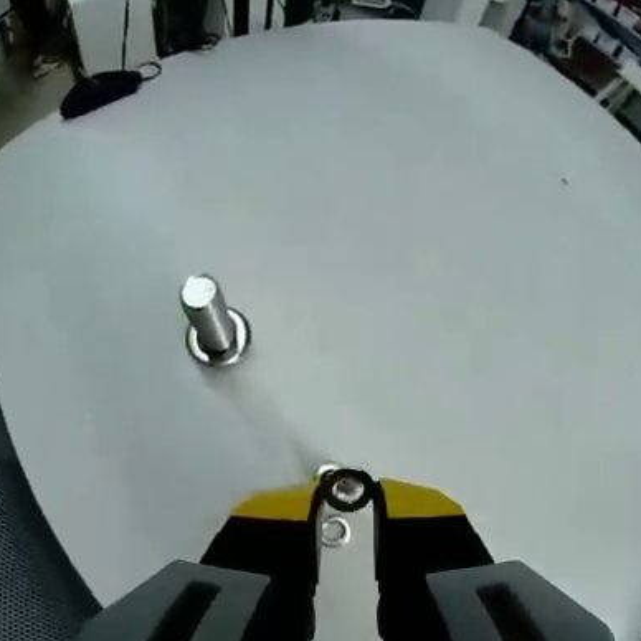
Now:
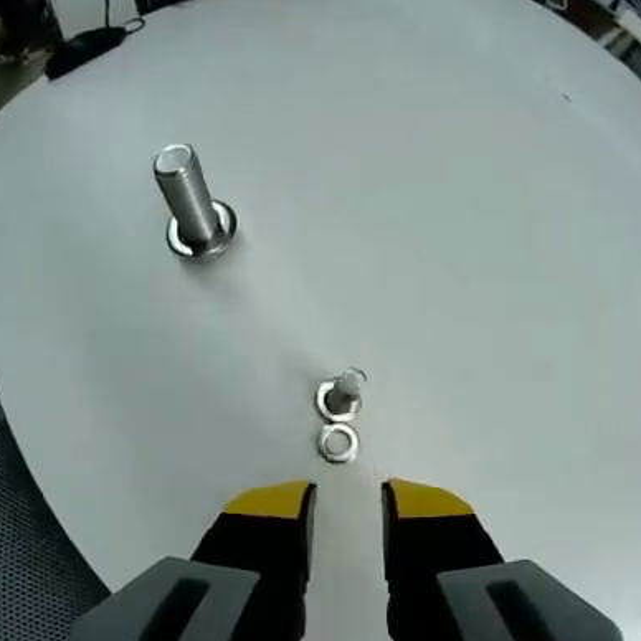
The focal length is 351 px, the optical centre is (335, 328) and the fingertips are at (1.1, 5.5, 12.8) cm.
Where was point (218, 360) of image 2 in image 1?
[233, 456]
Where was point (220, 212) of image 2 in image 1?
[237, 322]
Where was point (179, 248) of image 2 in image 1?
[197, 353]
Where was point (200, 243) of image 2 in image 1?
[218, 352]
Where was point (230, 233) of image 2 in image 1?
[245, 345]
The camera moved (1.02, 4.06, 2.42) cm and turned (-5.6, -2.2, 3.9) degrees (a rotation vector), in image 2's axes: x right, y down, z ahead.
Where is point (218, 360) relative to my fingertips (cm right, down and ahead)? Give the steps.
Same point in image 1: (233, 456)
Lens distortion: too large to triangulate
Depth by eye ≈ 15.9 cm
Right of the camera ≈ -5.5 cm
Down from the camera ≈ 1.5 cm
From the fingertips = (right, down, depth) - fingertips = (-5.5, 1.5, 15.9) - (1.1, 5.5, 12.8) = (-6.6, -4.0, 3.1) cm
Between the fingers? no
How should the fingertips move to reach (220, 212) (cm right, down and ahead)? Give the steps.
Same point in image 1: (237, 322)
Lens distortion: too large to triangulate
Depth by eye ≈ 16.5 cm
Right of the camera ≈ -5.8 cm
Down from the camera ≈ -5.9 cm
From the fingertips = (right, down, depth) - fingertips = (-5.8, -5.9, 16.5) - (1.1, 5.5, 12.8) = (-6.9, -11.4, 3.7) cm
Between the fingers? no
